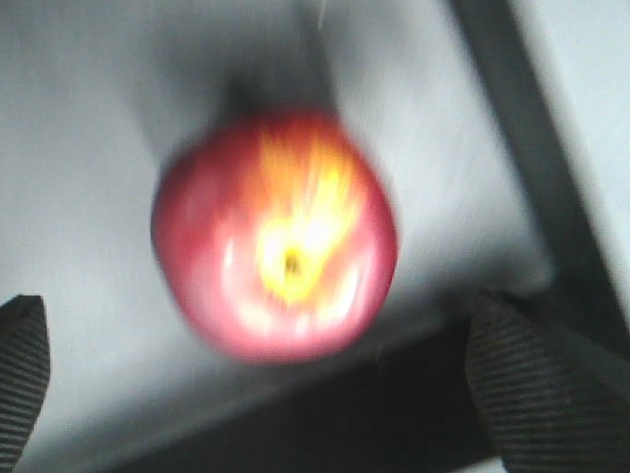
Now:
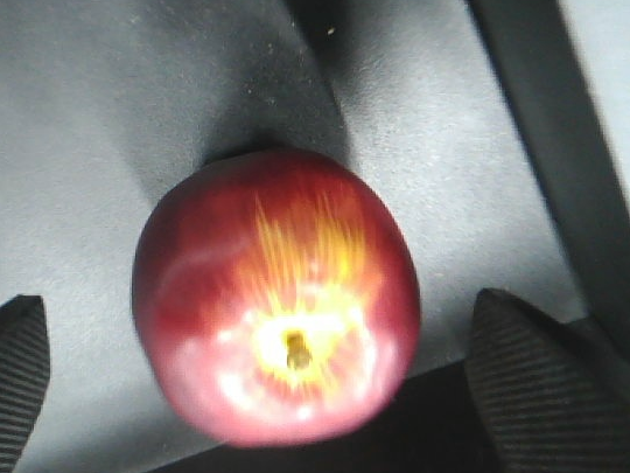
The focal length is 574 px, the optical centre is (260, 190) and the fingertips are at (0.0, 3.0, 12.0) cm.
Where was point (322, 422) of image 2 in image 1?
[314, 337]
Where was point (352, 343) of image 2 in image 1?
[339, 263]
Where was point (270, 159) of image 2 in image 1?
[271, 108]
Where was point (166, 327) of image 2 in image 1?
[183, 245]
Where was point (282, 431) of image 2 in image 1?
[281, 343]
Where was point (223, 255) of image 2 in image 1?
[233, 175]
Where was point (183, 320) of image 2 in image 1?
[198, 237]
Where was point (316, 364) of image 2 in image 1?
[309, 282]
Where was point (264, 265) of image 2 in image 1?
[267, 181]
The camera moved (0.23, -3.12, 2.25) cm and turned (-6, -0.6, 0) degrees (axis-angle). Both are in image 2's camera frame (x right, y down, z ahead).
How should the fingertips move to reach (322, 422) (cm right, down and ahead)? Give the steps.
Match in image 1: (314, 337)
Lens distortion: small
With the camera's turn undone = (314, 337) rotated by (6, 0.6, 0) degrees = (319, 275)
Parallax in y = 275 - 422 = -147 px
Pixels from centre = 275 - 190 = 85 px
Depth = (focal length * move down - pixels from centre * move ahead) / parallax = (574 * (-3.12) - 85 * 2.25) / (-147) = (-1790.88 - 191.25) / (-147) = -1982.13 / (-147) = 13.5 cm
Right of the camera = (x - centre x) * depth / focal length = (322 - 260) * 13.5 / 574 = 1.5 cm
Down from the camera = (y - centre y) * depth / focal length = (422 - 190) * 13.5 / 574 = 5.5 cm
From the fingertips = (right, down, depth) - fingertips = (1.5, 5.5, 13.5) - (0.0, 3.0, 12.0) = (1.5, 2.5, 1.5) cm
Between the fingers? no
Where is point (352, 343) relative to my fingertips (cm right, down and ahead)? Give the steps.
Match in image 1: (339, 263)
Lens distortion: small
With the camera's turn undone = (339, 263) rotated by (6, 0.6, 0) degrees = (345, 203)
Parallax in y = 203 - 343 = -140 px
Pixels from centre = 203 - 190 = 13 px
Depth = (focal length * move down - pixels from centre * move ahead) / parallax = (574 * (-3.12) - 13 * 2.25) / (-140) = (-1790.88 - 29.25) / (-140) = -1820.13 / (-140) = 13.0 cm
Right of the camera = (x - centre x) * depth / focal length = (352 - 260) * 13.0 / 574 = 2.1 cm
Down from the camera = (y - centre y) * depth / focal length = (343 - 190) * 13.0 / 574 = 3.5 cm
From the fingertips = (right, down, depth) - fingertips = (2.1, 3.5, 13.0) - (0.0, 3.0, 12.0) = (2.1, 0.5, 1.0) cm
Between the fingers? maybe
